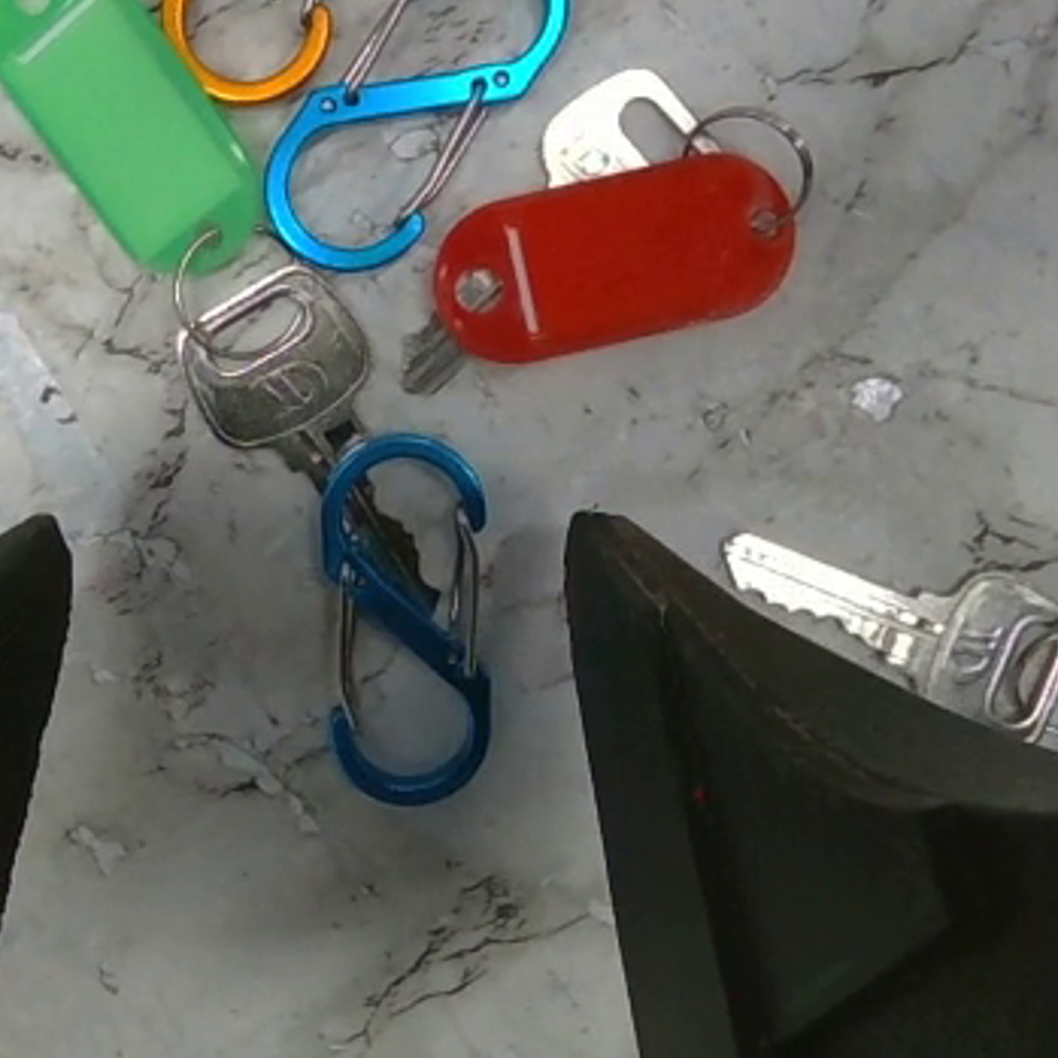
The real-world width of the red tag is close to 2.1 cm.
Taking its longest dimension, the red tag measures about 4.7 cm.
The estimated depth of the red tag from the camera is 15.6 cm.
